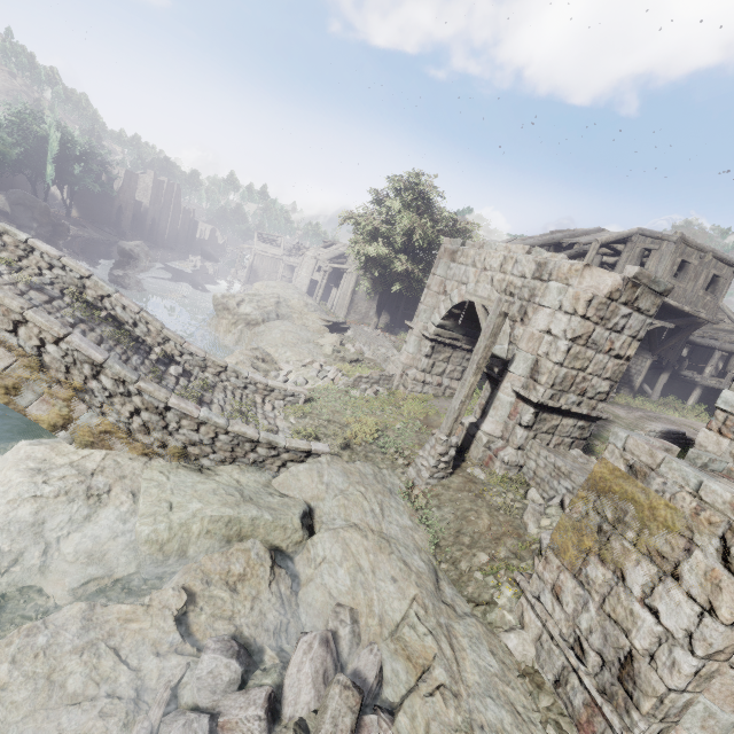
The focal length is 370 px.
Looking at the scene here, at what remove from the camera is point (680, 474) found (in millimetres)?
4516

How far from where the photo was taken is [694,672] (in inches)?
158

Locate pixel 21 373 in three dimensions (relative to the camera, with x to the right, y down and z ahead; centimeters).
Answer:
(-657, 12, 697)

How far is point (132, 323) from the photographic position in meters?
10.6

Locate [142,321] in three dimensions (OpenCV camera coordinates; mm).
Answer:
(-6529, -1319, 10688)

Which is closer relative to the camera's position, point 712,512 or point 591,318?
point 712,512

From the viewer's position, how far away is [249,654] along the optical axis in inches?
202

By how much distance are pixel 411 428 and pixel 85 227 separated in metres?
63.7

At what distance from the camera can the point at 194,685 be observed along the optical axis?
4684mm

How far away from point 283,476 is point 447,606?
4.38 metres

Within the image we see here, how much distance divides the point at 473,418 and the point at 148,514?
8672mm

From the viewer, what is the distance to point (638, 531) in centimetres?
477

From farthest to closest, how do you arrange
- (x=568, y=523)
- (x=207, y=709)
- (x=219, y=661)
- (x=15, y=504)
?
(x=15, y=504) → (x=568, y=523) → (x=219, y=661) → (x=207, y=709)

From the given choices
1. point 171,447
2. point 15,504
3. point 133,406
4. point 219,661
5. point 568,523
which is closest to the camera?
point 219,661

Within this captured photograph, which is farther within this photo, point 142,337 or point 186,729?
point 142,337

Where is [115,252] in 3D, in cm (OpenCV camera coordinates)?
(-3470, -1573, 5059)

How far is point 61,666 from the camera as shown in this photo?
4.51 metres

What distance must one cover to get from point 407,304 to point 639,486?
36238 millimetres

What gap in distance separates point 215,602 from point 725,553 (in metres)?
6.56

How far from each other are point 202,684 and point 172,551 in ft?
7.53

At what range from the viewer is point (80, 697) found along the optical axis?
4.40m

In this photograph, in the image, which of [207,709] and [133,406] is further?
[133,406]

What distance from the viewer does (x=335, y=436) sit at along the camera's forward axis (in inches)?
449
